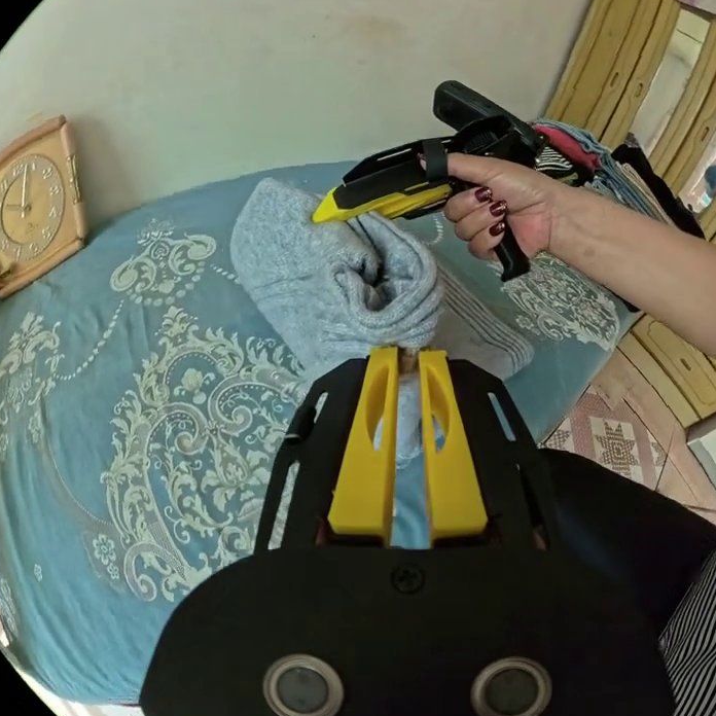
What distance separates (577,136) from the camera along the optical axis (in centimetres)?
69.8

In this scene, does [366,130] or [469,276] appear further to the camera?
[366,130]

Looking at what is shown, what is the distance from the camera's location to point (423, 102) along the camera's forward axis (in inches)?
32.38

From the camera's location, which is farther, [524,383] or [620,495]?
[524,383]

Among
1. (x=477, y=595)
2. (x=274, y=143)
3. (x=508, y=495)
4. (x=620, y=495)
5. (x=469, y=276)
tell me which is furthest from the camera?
(x=274, y=143)

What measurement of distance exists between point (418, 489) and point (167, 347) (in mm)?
435

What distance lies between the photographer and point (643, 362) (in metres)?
1.20

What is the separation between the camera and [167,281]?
503 millimetres

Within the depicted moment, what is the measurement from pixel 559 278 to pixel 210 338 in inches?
32.24

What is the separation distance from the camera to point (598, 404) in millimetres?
1113

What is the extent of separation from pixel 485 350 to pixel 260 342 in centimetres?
35.9

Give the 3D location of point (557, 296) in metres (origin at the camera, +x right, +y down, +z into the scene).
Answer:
(0.478, -0.153, 0.581)

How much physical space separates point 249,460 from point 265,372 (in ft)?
0.42

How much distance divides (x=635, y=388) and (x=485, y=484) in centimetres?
199.6

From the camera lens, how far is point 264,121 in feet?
2.20

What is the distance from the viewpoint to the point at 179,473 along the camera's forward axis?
320mm

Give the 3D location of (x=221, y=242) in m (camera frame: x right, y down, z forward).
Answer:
(-0.306, -0.249, 0.577)

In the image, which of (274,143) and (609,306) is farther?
(274,143)

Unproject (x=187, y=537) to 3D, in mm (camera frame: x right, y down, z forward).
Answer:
(-211, 208, 276)

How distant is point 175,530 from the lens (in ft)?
0.91

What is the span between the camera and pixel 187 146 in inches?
24.16

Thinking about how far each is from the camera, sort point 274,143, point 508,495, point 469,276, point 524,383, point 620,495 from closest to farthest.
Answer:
point 508,495
point 620,495
point 524,383
point 469,276
point 274,143

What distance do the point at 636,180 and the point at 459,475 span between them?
0.96m
